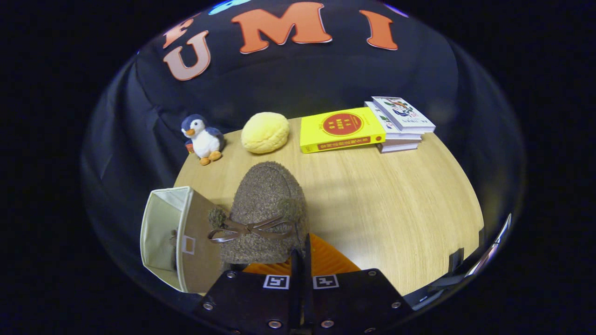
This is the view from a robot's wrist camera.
[INFO] the plush penguin at column 202, row 139 distance from lens: 49.3cm
[INFO] depth of the wooden table at column 395, row 205: 32.9cm
[INFO] estimated depth of the brown fuzzy shoe at column 265, row 209: 12.9cm
[INFO] measured depth of the surface at column 294, row 82: 53.5cm
[INFO] Euclidean the plush penguin at column 202, row 139–the surface at column 311, row 144: 42.1cm
